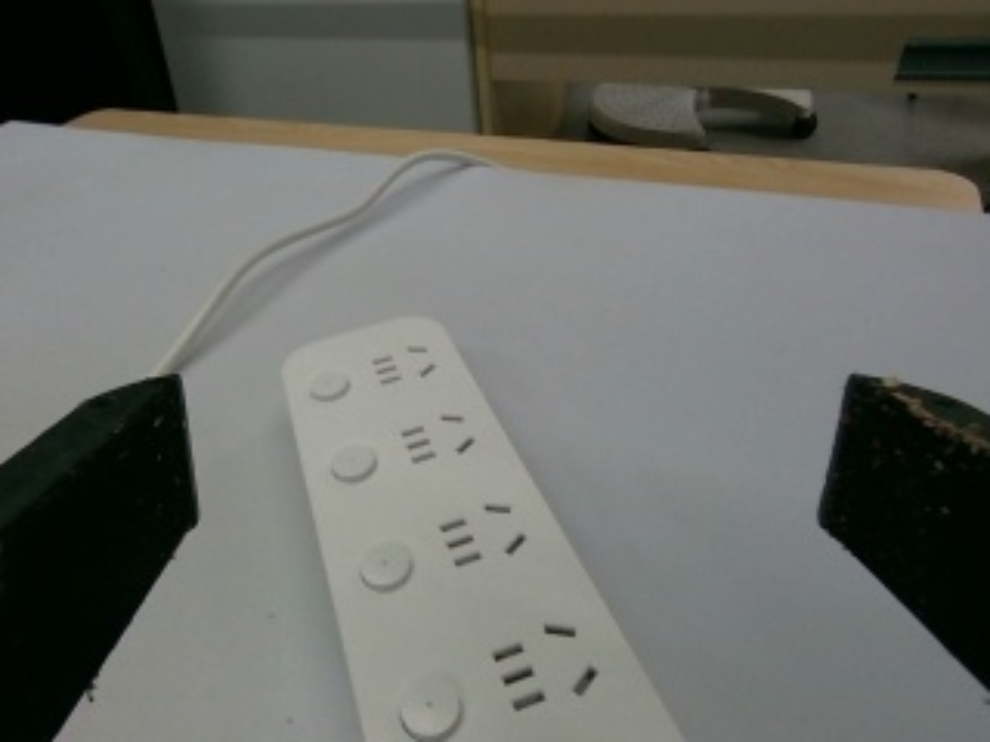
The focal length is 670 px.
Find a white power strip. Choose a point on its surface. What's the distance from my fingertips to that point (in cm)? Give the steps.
Where the fingertips would meet: at (494, 408), depth ≈ 11.2 cm
White power strip: at (490, 656), depth ≈ 16.4 cm
Forward = object depth - fingertip depth = 16.4 - 11.2 = 5.2 cm
Right of the fingertips ≈ 0.3 cm
Down from the fingertips ≈ 6.4 cm
Distance = √(forward² + right² + down²) = √(5.2² + 0.3² + 6.4²) = 8.3 cm
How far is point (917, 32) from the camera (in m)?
1.137
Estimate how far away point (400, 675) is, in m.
0.163
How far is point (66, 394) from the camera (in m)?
0.315
